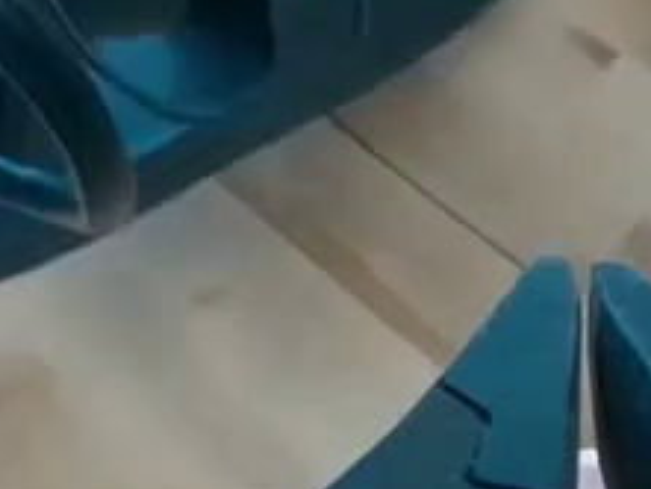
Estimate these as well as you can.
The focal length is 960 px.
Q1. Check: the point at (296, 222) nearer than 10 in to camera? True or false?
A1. false

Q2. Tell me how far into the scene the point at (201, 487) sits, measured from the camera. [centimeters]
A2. Looks like 35.0 cm.

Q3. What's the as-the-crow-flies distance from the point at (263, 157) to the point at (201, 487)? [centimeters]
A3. Straight line: 11.8 cm.

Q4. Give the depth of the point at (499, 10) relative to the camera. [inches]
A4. Its depth is about 14.1 in.

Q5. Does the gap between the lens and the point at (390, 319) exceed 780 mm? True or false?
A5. false

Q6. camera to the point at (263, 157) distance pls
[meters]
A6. The camera is 0.373 m from the point at (263, 157).

